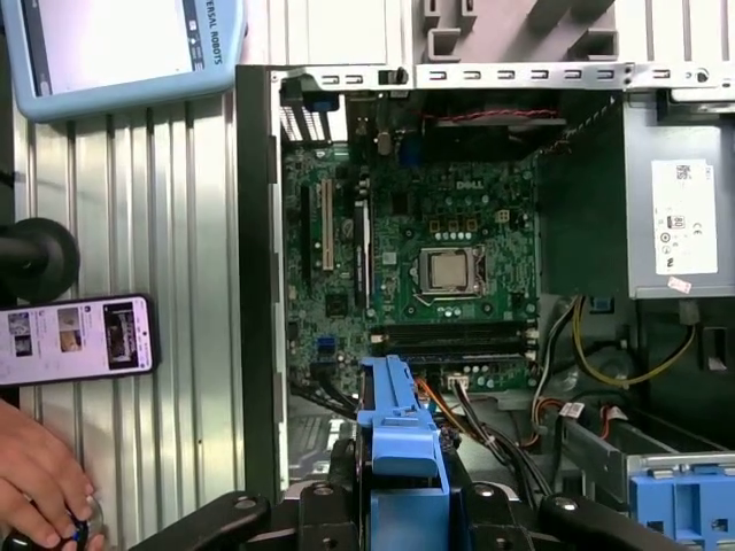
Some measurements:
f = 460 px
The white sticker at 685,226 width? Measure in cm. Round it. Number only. 4
